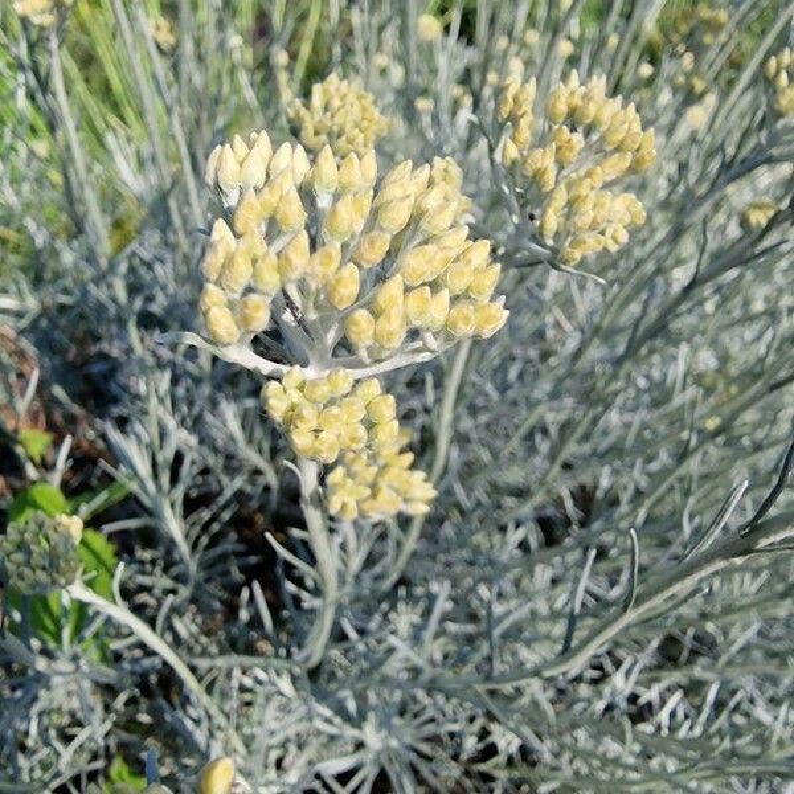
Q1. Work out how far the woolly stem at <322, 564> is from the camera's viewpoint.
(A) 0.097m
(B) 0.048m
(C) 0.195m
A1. (C)

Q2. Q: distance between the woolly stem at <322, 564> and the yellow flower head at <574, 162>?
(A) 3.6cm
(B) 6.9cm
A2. (B)

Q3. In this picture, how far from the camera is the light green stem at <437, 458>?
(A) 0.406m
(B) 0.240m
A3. (B)

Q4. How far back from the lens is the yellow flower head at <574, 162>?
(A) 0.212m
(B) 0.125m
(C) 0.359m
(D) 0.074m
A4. (A)

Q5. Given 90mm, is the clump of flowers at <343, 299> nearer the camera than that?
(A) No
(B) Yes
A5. (A)

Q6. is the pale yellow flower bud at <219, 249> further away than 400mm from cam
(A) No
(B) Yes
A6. (A)

